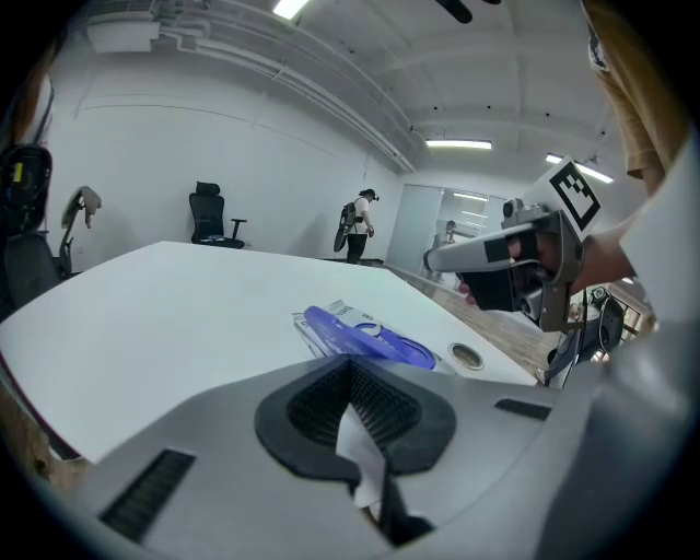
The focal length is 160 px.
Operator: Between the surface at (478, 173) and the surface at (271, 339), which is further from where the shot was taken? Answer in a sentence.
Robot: The surface at (478, 173), it's more distant.
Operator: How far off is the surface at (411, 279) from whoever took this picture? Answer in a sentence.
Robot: I'd estimate 3.8 metres.
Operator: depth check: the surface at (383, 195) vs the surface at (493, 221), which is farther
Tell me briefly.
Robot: The surface at (383, 195).
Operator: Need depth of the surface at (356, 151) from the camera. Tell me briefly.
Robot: Roughly 2.9 metres.
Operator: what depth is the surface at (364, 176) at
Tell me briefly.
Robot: Approximately 3.3 metres.
